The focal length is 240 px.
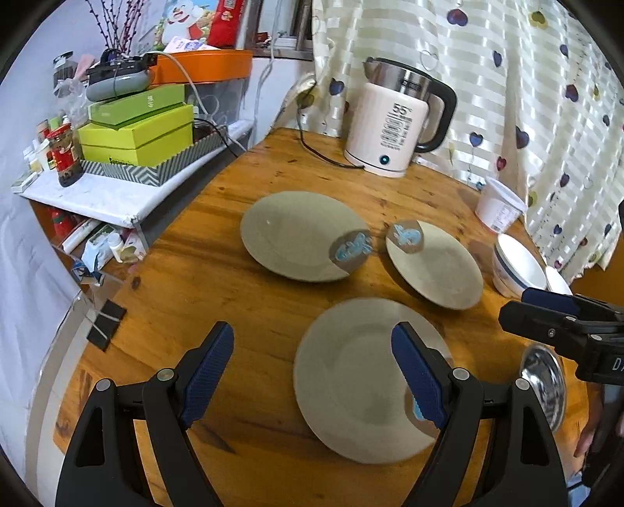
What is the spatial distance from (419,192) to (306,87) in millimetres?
335

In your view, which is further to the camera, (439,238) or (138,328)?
(439,238)

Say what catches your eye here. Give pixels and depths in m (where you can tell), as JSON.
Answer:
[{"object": "round wooden table", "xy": [242, 281], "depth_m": 0.228}, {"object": "white electric kettle", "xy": [394, 124], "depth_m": 0.371}, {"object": "steel bowl", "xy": [546, 385]}]

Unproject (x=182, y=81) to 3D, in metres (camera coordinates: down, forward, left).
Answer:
(-0.379, 0.343, 0.269)

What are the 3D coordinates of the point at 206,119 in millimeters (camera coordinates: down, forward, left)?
(-305, 415, 225)

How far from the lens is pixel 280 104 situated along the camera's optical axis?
55.7 centimetres

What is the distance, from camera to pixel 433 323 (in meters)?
0.229

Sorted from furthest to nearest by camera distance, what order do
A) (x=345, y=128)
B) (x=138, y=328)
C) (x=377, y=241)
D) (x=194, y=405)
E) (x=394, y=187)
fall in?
1. (x=345, y=128)
2. (x=394, y=187)
3. (x=377, y=241)
4. (x=138, y=328)
5. (x=194, y=405)

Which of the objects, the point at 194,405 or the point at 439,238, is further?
the point at 439,238

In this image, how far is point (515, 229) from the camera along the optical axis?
463 millimetres

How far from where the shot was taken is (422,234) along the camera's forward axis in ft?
1.018

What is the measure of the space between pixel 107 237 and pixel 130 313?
19.77 inches

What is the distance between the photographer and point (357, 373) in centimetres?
17.9

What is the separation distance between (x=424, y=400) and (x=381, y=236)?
0.261m

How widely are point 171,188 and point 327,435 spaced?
0.394 m

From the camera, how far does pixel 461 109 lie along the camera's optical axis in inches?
17.72

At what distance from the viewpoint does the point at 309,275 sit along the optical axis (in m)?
0.227

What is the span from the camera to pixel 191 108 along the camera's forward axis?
342mm
